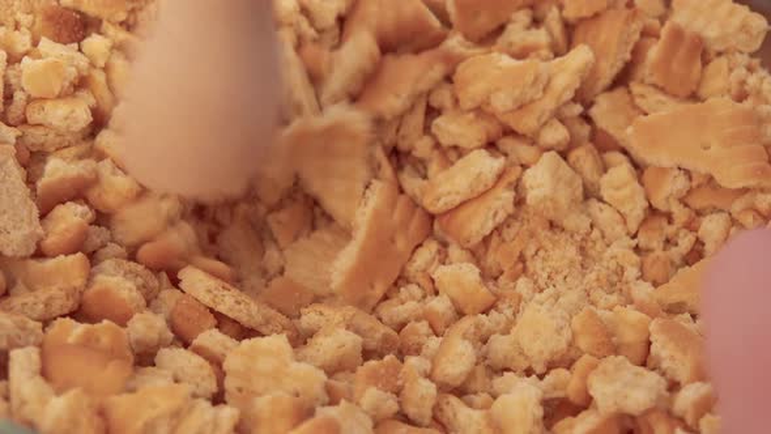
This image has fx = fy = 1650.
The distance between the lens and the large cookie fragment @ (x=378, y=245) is 329 mm.
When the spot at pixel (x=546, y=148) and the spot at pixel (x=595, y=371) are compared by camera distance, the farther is the spot at pixel (x=546, y=148).
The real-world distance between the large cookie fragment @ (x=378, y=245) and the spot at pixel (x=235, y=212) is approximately 31 mm.
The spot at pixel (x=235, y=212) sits 338 mm from the camera.
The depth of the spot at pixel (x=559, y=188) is 331 mm.
